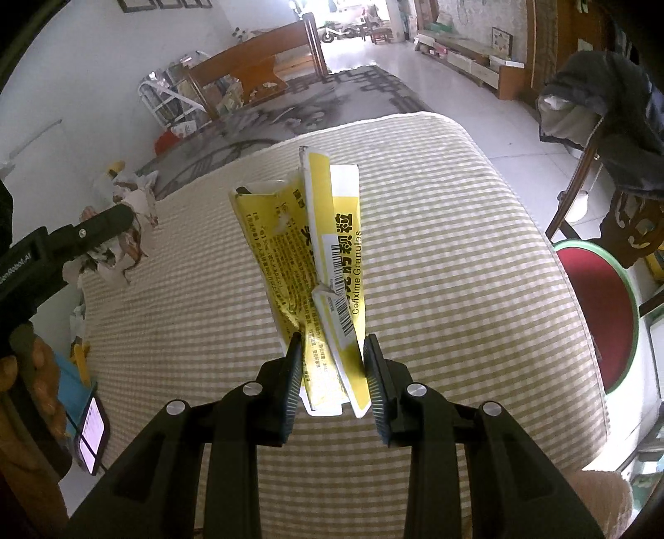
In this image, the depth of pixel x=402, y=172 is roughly 28.2 centimeters.
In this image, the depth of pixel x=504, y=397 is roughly 15.4 centimeters.
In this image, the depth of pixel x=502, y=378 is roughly 16.1 centimeters.
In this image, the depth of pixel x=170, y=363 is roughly 24.9 centimeters.
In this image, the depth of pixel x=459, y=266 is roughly 21.5 centimeters.
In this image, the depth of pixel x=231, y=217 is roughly 32.7 centimeters.
